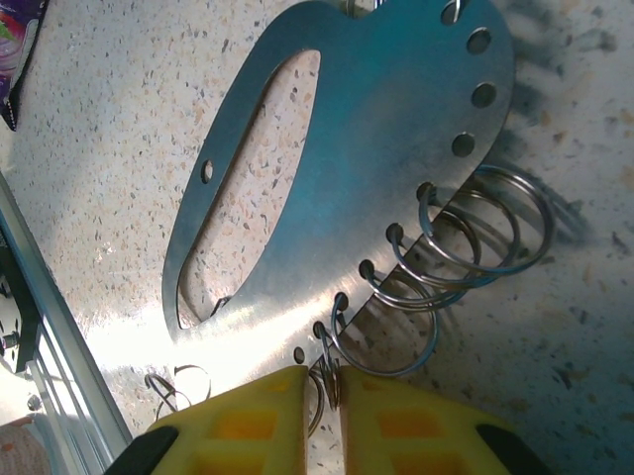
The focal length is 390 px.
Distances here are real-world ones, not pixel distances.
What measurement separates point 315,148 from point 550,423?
78 mm

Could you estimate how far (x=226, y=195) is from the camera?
0.420ft

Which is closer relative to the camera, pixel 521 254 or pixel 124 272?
pixel 521 254

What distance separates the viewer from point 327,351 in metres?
0.098

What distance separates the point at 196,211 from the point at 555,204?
0.363ft

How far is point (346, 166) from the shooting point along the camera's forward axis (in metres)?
0.093

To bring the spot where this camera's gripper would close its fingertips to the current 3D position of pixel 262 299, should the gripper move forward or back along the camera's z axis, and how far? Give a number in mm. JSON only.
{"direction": "forward", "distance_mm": 25}

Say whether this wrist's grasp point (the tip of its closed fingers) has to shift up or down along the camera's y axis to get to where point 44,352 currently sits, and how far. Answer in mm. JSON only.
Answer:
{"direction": "down", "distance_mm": 47}

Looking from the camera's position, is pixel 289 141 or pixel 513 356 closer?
pixel 513 356

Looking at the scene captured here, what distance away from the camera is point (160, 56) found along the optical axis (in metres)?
0.146

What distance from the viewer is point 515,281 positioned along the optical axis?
7.4 cm

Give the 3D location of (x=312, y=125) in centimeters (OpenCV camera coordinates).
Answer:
(-0.2, -3.0, 10.0)

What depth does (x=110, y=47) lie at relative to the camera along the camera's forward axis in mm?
171

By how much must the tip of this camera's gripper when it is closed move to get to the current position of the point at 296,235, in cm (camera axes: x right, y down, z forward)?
(-0.7, -3.6, 1.3)

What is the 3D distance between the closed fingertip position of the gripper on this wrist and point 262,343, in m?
0.033

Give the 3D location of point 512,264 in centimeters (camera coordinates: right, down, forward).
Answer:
(3.7, 0.4, 7.4)

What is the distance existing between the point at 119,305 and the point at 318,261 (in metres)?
0.134

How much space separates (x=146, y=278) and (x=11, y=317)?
0.199 m

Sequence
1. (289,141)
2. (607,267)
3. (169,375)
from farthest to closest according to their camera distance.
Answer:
(169,375) → (289,141) → (607,267)

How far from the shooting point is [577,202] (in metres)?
0.067

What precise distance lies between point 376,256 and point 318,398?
0.047m

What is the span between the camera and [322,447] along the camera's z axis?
0.364 feet

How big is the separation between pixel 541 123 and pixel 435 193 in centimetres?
2.2

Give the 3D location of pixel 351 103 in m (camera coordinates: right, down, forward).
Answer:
(0.008, -0.033, 0.091)

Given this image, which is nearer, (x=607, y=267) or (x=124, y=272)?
(x=607, y=267)

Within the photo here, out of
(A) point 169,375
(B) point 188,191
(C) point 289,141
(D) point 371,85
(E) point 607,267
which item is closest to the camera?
(E) point 607,267

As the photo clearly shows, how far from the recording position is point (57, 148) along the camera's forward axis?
8.82 inches
